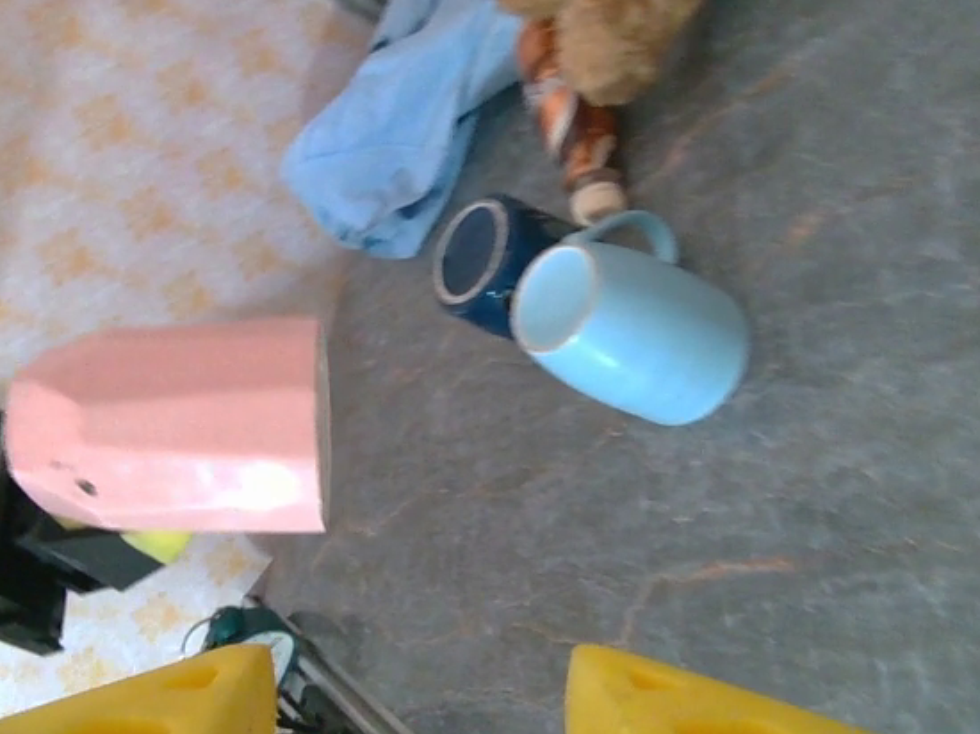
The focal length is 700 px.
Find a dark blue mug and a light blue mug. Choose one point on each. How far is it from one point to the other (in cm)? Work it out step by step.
Dark blue mug: pixel (498, 234), depth ≈ 42.3 cm
Light blue mug: pixel (620, 323), depth ≈ 32.6 cm
Gap across the image ≈ 8.2 cm
Depth gap = 42.3 - 32.6 = 9.7 cm
Straight-line distance = sqrt(gap across the image^2 + depth gap^2) = sqrt(8.2^2 + 9.7^2) = 12.7 cm
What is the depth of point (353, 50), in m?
0.843
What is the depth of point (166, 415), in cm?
23.3
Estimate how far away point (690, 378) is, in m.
0.353
